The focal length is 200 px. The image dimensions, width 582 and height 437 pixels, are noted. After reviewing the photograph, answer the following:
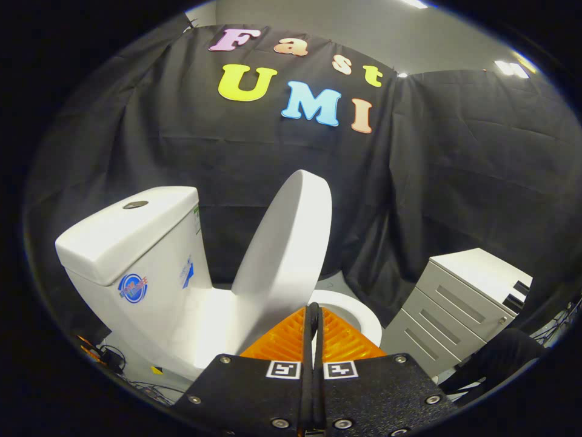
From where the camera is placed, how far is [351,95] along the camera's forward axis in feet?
3.47

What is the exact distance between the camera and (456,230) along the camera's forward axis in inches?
30.90

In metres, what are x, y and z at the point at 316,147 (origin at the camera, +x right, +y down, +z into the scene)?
(0.133, -0.470, 1.067)

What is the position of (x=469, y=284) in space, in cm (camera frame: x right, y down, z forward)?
(44.8, 19.3, 32.2)

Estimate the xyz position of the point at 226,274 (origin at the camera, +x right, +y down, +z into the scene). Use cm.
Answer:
(-39.6, 37.3, 110.7)

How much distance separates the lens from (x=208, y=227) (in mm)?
978

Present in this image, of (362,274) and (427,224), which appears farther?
(362,274)

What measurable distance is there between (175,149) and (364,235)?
130.4cm

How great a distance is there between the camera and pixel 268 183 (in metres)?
1.02

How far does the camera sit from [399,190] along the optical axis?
1.09 m

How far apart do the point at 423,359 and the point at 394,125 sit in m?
1.55

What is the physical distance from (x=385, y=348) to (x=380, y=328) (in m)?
0.33

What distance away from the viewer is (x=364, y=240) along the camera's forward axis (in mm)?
1298

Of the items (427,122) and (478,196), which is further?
(427,122)

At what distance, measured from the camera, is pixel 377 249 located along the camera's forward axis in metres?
1.19

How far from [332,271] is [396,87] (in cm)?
179.9

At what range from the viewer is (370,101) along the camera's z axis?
1116 mm

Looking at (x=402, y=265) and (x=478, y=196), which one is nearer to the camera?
(x=478, y=196)

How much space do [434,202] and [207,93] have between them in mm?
1430

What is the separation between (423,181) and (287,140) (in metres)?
0.84

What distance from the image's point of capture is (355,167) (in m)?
1.21
